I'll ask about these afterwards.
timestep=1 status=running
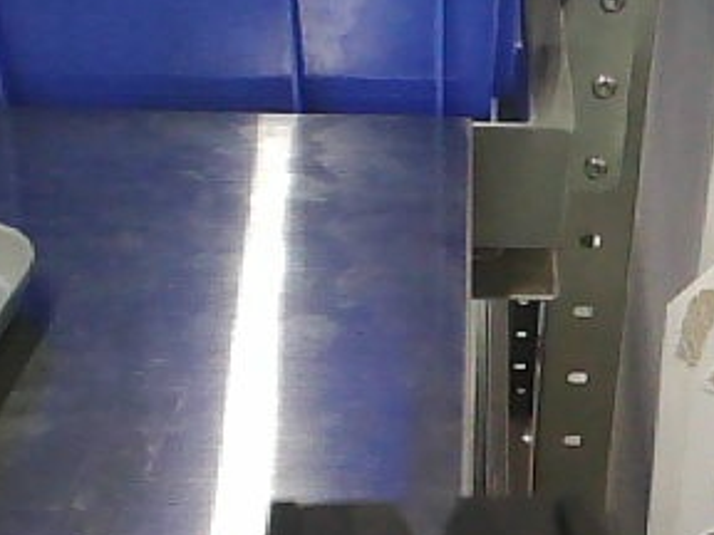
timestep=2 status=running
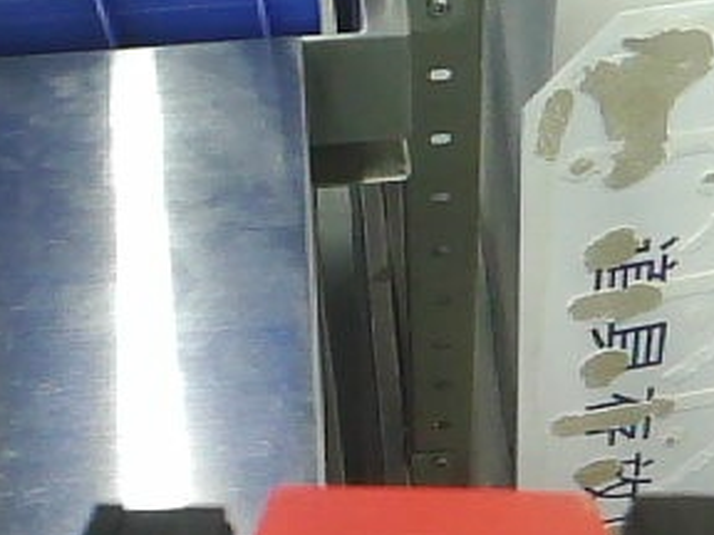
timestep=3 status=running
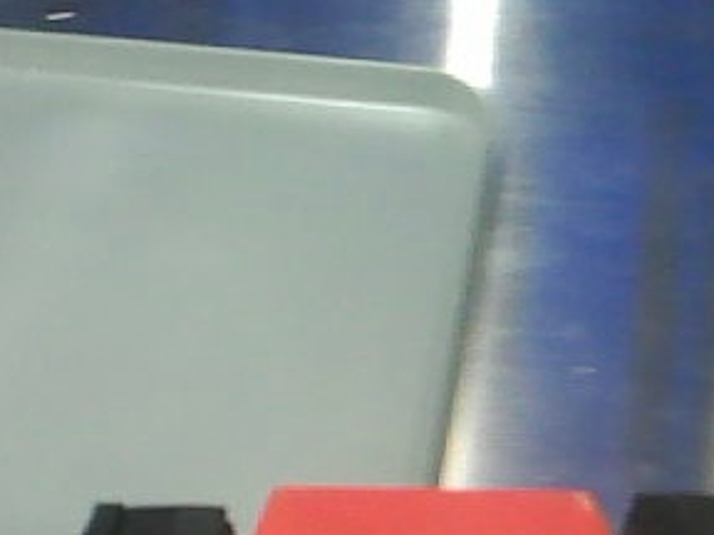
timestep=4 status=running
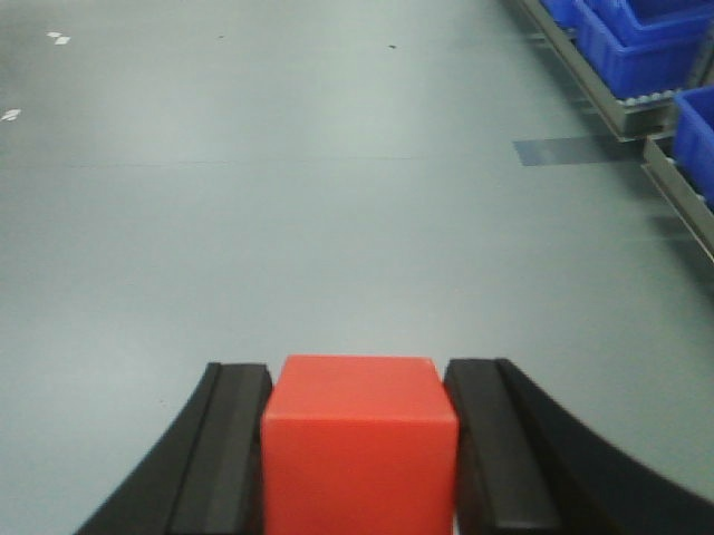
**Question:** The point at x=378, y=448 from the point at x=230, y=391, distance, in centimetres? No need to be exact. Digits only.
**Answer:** 3

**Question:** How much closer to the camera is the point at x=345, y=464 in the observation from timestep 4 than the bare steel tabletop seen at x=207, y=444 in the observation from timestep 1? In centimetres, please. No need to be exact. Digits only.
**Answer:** 24

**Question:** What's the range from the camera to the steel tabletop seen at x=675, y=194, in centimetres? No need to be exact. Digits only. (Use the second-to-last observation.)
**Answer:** 45

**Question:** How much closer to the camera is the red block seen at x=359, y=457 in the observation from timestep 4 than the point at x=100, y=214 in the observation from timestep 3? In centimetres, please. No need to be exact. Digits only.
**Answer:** 36

